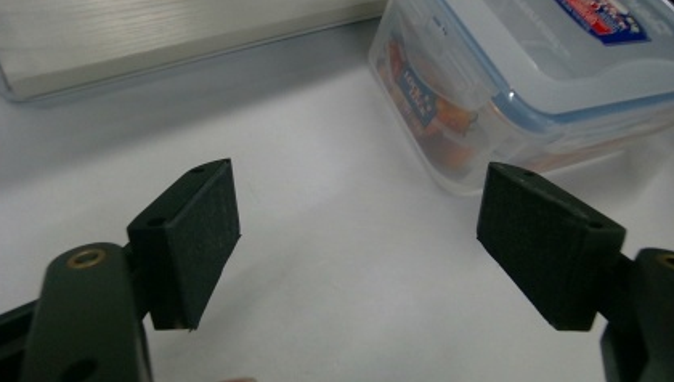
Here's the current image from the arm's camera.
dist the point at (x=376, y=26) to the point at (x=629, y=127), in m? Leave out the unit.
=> 0.167
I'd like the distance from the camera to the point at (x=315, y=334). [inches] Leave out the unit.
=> 5.4
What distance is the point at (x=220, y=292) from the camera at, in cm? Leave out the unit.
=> 13.4
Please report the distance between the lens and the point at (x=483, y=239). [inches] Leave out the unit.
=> 4.2
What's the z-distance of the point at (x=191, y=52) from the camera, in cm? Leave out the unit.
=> 18.7
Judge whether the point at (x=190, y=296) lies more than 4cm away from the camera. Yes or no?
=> yes
